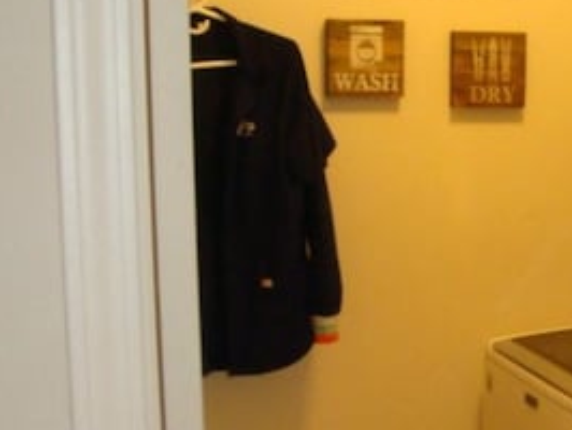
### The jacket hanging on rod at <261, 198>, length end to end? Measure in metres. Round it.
0.7

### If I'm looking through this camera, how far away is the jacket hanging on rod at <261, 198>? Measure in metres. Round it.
3.9

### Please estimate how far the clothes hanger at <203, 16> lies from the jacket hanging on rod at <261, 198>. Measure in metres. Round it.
0.4

